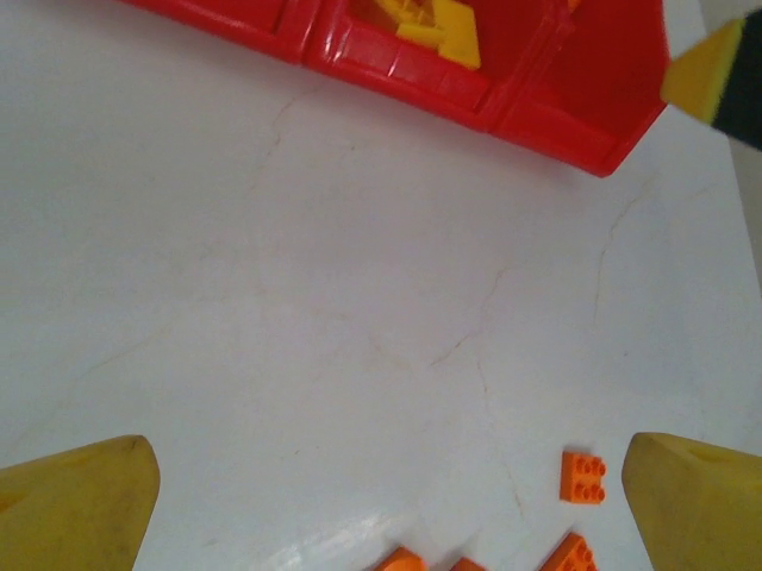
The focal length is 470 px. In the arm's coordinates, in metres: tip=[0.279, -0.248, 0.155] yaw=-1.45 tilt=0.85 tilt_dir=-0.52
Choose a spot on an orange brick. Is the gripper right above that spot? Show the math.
Orange brick: at (584, 470)
Going straight down, the gripper lands at: (217, 416)
Gap right in the image ≈ 0.238 m
Gap up in the image ≈ -0.047 m
Image right, in the arm's axes = (cos(yaw), sin(yaw)) = (cos(-1.45), sin(-1.45)) = (0.121, -0.993)
Image up, in the arm's axes = (-sin(yaw), cos(yaw)) = (0.993, 0.121)
Move = gap right × image right + gap up × image up = 0.238 × (0.121, -0.993) + (-0.047) × (0.993, 0.121) = (-0.018, -0.242) m
Target = tip + move = (0.279, -0.248) + (-0.018, -0.242) = (0.261, -0.490) m
Distance to move = √((-0.018)² + (-0.242)²) = 0.243 m
Lined up (within 0.02 m)? 0.243 ≥ 0.02, so no
